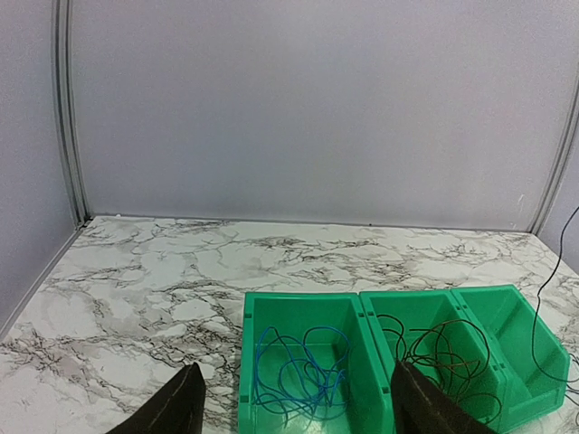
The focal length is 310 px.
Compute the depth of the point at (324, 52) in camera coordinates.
The point at (324, 52) sits 0.482 m from the camera.

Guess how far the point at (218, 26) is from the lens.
The point at (218, 26) sits 0.442 m from the camera.

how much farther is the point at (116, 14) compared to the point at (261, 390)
Taking the point at (261, 390) as the reference, the point at (116, 14) is farther away by 0.118 m.

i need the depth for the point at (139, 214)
The distance from the camera to the point at (139, 214) is 0.601 m.

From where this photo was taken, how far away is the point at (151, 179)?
In this image, the depth of the point at (151, 179) is roughly 0.567 m.

